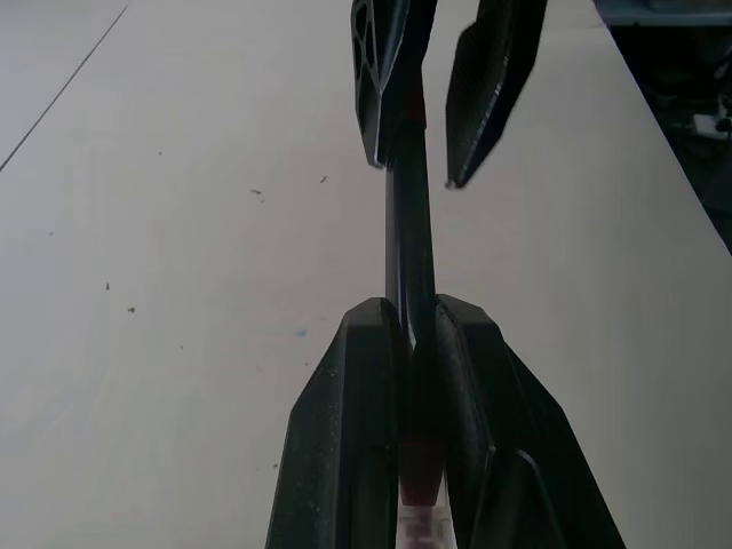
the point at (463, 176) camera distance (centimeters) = 11.1
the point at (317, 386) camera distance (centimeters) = 6.9
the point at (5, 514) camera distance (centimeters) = 14.2
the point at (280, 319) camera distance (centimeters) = 18.1
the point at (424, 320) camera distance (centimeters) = 9.0
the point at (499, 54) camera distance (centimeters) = 10.2
